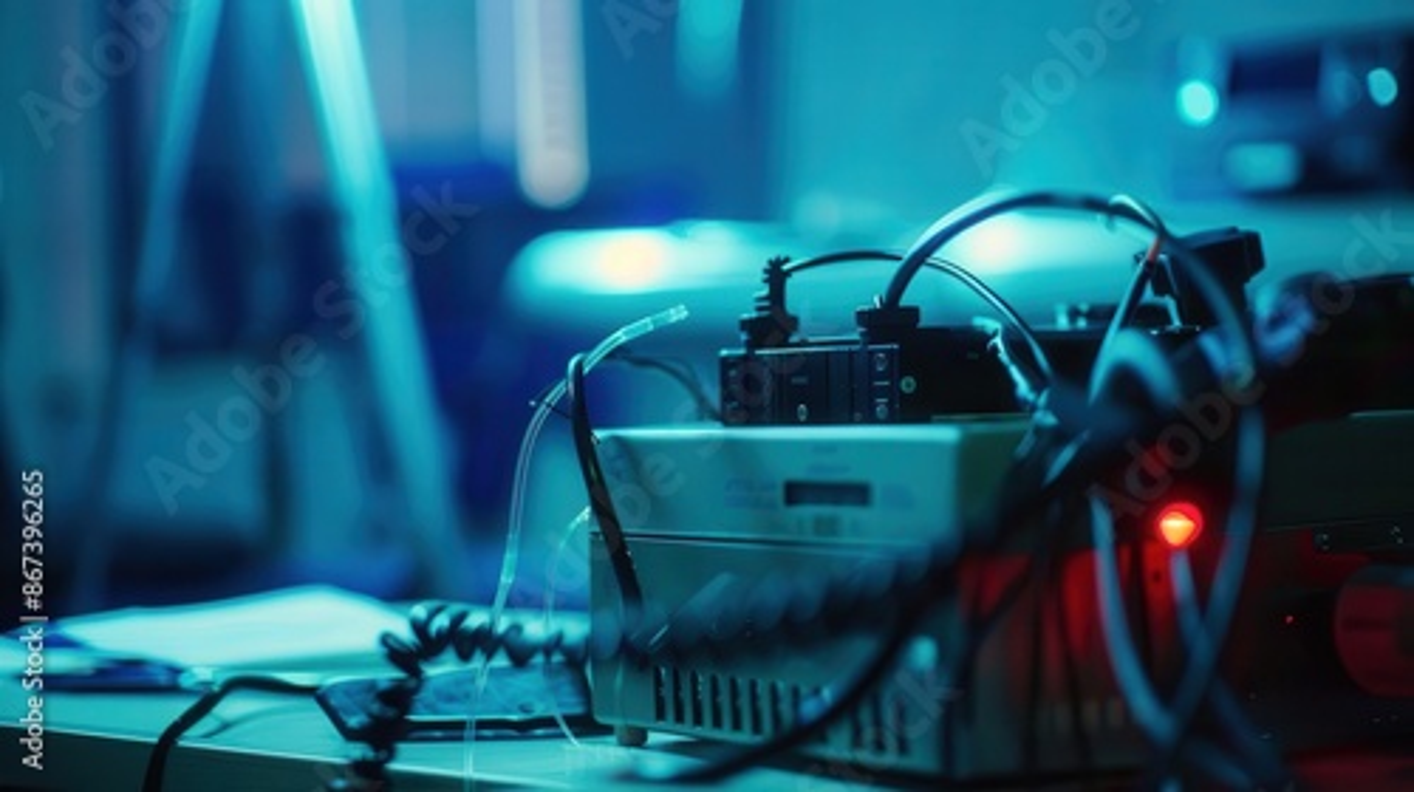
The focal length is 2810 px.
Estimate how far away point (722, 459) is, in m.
1.374
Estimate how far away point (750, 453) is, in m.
1.356
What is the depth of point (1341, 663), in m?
1.368
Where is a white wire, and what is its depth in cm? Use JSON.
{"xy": [550, 618], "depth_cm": 169.1}
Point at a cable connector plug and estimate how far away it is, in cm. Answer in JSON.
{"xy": [770, 309], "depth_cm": 148.1}
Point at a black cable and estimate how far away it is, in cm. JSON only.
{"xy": [1095, 207], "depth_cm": 130.0}
